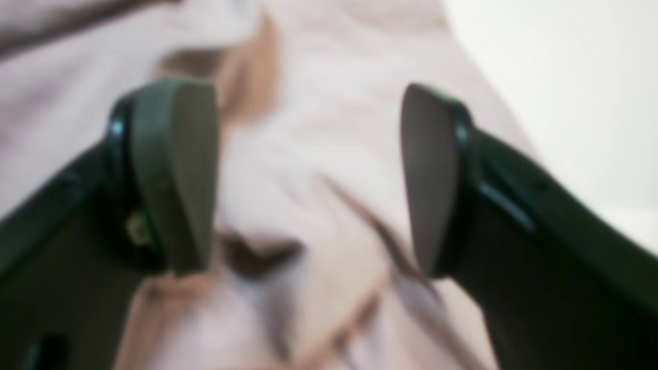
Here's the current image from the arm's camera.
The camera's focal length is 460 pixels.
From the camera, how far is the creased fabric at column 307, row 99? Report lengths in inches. ~8.5 inches
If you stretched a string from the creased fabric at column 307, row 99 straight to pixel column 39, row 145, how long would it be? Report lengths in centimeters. ~11.3 centimeters
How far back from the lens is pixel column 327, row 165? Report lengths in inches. ~8.1 inches
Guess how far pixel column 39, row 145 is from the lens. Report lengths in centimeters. ~16.7 centimeters
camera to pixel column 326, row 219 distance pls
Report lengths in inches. ~7.7 inches
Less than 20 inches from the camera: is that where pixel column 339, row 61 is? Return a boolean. True
